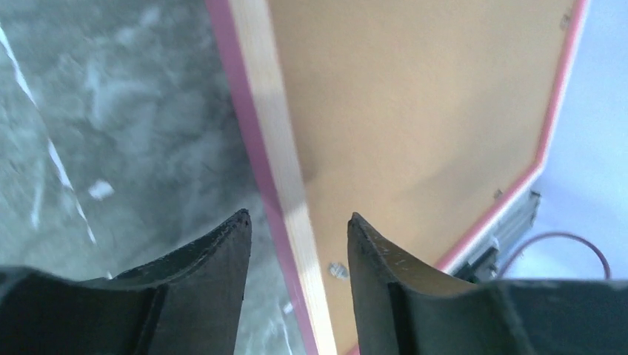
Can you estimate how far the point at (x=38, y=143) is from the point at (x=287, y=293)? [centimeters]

It comes to 15.7 cm.

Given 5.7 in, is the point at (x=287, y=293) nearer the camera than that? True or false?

False

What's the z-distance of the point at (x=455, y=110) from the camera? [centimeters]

The point at (x=455, y=110) sits about 25.5 cm away.

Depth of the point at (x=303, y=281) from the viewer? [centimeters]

Close to 18.7 cm.

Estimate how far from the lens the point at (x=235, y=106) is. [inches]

Depth: 5.6 in.

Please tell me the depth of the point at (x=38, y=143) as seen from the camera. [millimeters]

Approximately 103 mm.

